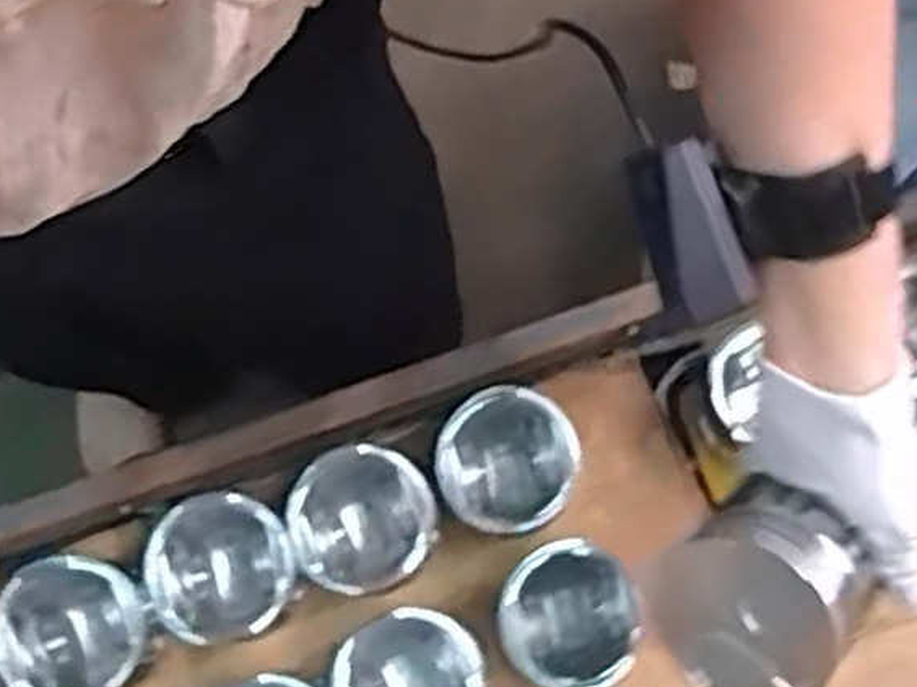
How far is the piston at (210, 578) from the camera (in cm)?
71.0
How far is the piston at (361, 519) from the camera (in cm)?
71.4
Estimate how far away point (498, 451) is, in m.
0.698
